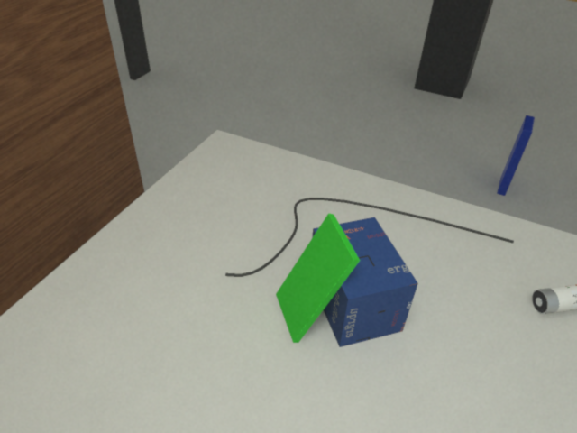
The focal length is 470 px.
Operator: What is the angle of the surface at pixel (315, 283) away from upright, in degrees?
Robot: around 26 deg
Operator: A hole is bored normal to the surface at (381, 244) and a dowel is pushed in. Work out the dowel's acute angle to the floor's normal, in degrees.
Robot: around 0 deg
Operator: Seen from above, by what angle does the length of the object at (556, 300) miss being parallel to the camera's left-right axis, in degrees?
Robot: around 10 deg
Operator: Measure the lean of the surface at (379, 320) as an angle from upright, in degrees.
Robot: around 0 deg
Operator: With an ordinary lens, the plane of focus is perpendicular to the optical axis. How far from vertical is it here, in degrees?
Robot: around 41 deg
